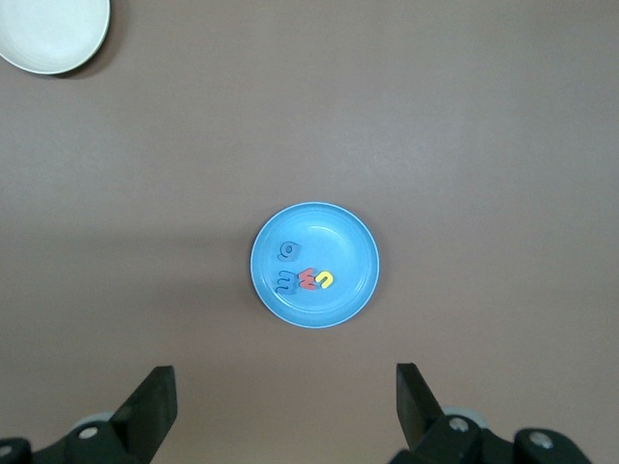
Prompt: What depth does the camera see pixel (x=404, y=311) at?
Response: around 60.0 centimetres

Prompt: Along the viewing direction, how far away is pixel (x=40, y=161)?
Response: around 58.6 centimetres

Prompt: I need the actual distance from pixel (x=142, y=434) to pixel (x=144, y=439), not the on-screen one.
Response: around 0.2 centimetres

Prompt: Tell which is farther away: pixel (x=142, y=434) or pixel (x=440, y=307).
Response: pixel (x=440, y=307)

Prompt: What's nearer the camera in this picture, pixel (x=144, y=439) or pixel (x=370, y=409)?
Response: pixel (x=144, y=439)

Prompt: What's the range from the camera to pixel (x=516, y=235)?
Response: around 58.2 centimetres

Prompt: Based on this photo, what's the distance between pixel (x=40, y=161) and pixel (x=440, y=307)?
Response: around 67.7 centimetres

